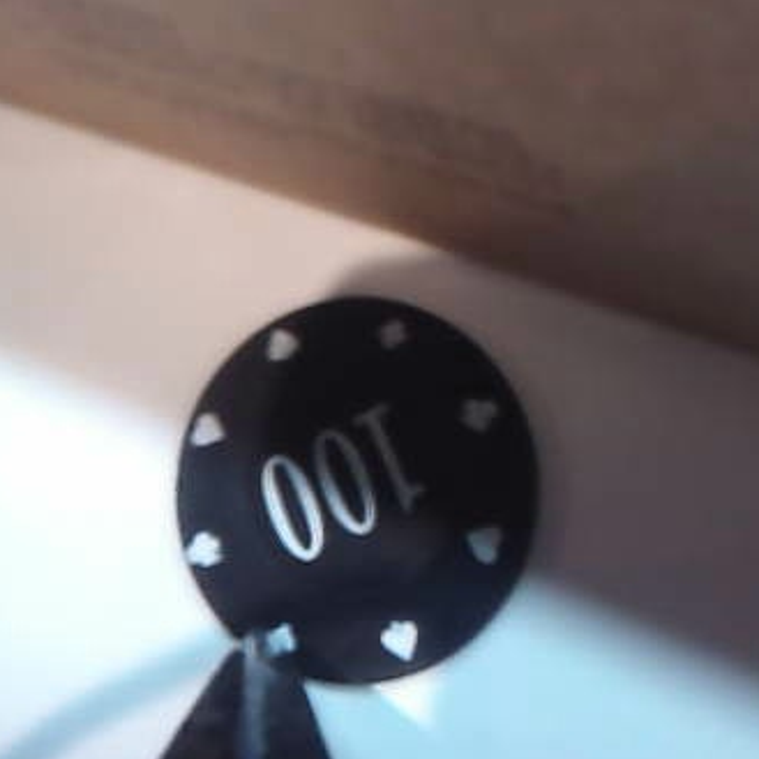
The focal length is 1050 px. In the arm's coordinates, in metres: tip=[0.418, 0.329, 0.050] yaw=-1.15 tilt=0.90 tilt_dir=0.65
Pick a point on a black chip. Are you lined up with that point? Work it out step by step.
Black chip: at (356, 490)
Spot straight below the gripper: (293, 652)
Gap right in the image ≈ 0.007 m
Gap up in the image ≈ 0.016 m
Image right, in the arm's axes = (cos(yaw), sin(yaw)) = (cos(-1.15), sin(-1.15)) = (0.408, -0.913)
Image up, in the arm's axes = (-sin(yaw), cos(yaw)) = (0.913, 0.408)
Move = gap right * image right + gap up * image up = 0.007 * (0.408, -0.913) + 0.016 * (0.913, 0.408) = (0.017, 0.000) m
Target = tip + move = (0.418, 0.329) + (0.017, 0.000) = (0.435, 0.329) m
Length of the move = sqrt(0.017^2 + 0.000^2) = 0.017 m
Lined up (within 0.02 m)? 0.017 < 0.02, so yes
